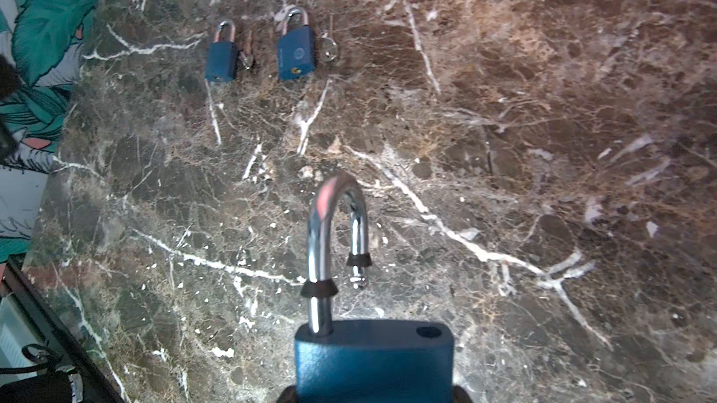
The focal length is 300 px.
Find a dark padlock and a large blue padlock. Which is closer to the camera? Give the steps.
Dark padlock: pixel (222, 56), depth ≈ 31.8 cm
Large blue padlock: pixel (374, 368), depth ≈ 7.8 cm
Compare the depths: 7.8 < 31.8
Answer: large blue padlock
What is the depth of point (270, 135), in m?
0.30
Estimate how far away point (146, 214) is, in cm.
37.4
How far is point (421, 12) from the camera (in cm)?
24.2
